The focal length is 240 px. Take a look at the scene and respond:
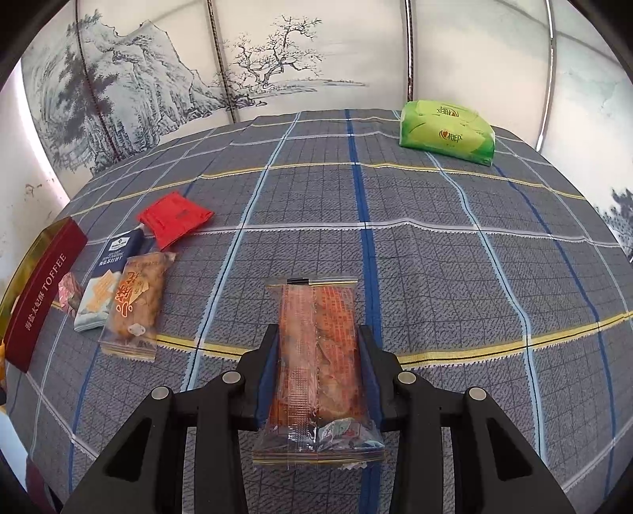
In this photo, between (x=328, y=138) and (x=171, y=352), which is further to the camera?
(x=328, y=138)

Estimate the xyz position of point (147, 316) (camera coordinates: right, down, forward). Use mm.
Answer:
(-115, 33, 134)

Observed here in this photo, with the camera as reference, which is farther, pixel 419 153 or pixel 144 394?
pixel 419 153

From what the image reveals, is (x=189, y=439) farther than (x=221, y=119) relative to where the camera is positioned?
No

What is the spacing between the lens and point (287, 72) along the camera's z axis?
47.5 centimetres

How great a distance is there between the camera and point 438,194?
0.209 metres

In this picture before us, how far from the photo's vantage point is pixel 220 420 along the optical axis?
55mm

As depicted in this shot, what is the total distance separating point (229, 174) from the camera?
11.00 inches

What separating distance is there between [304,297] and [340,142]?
0.270 m

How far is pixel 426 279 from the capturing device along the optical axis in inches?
5.81

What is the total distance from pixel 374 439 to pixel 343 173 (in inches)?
9.38

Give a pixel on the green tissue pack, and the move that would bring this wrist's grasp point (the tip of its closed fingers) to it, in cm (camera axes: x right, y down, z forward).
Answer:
(447, 132), offset (16.4, -20.9, 11.3)

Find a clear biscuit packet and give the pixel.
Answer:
(316, 356)

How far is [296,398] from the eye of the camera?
0.093 metres

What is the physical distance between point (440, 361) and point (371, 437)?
55 mm

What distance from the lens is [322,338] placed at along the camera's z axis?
110 mm

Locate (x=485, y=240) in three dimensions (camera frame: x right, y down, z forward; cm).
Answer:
(13.8, -2.3, 16.5)

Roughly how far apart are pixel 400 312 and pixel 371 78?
0.609 meters

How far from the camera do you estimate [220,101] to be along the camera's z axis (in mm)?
535
